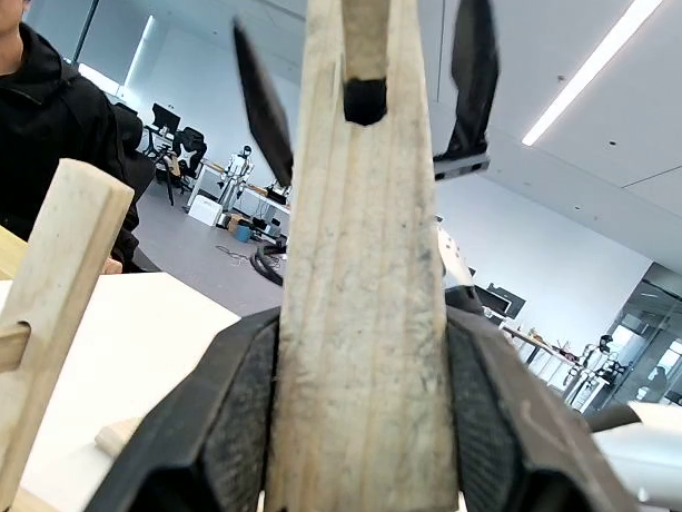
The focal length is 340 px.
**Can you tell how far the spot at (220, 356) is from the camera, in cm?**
Approximately 6.7 cm.

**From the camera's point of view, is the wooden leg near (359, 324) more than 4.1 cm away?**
Yes.

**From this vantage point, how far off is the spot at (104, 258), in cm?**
Approximately 18.2 cm.

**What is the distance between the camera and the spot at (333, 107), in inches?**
Approximately 4.1 in.

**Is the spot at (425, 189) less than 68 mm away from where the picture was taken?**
No.

